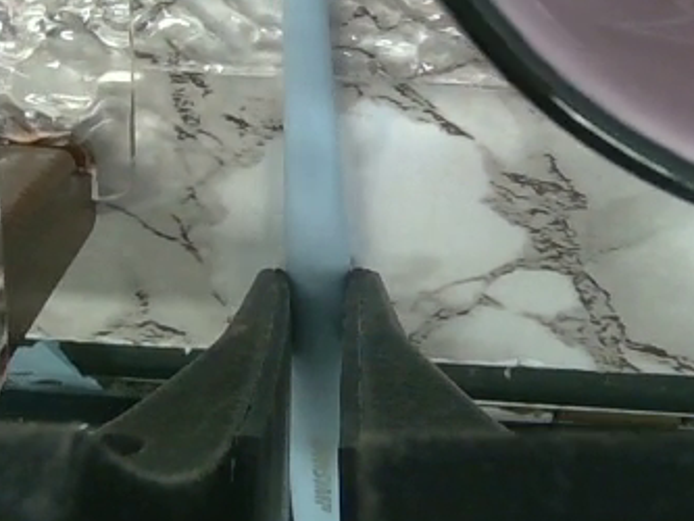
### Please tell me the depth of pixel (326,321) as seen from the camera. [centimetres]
approximately 15.3 centimeters

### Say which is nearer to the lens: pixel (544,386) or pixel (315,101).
pixel (315,101)

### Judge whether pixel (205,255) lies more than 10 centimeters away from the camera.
yes

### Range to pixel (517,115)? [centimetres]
approximately 14.3 centimeters

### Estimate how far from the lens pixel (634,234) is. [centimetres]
approximately 15.4 centimeters

